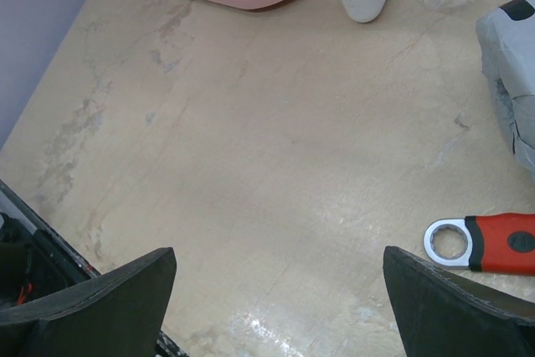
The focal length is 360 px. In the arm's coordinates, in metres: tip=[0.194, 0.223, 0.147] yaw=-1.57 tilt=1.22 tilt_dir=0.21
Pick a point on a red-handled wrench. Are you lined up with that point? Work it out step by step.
Red-handled wrench: at (511, 239)
Going straight down, the gripper lands at: (374, 281)
Gap right in the image ≈ 0.089 m
Gap up in the image ≈ 0.017 m
Image right, in the arm's axes = (cos(yaw), sin(yaw)) = (cos(-1.57), sin(-1.57)) = (0.001, -1.000)
Image up, in the arm's axes = (-sin(yaw), cos(yaw)) = (1.000, 0.001)
Move = gap right × image right + gap up × image up = 0.089 × (0.001, -1.000) + 0.017 × (1.000, 0.001) = (0.017, -0.089) m
Goal = tip + move = (0.194, 0.223) + (0.017, -0.089) = (0.211, 0.134) m
Distance to move = √(0.017² + (-0.089)²) = 0.091 m
Lined up (within 0.02 m)? 0.091 ≥ 0.02, so no
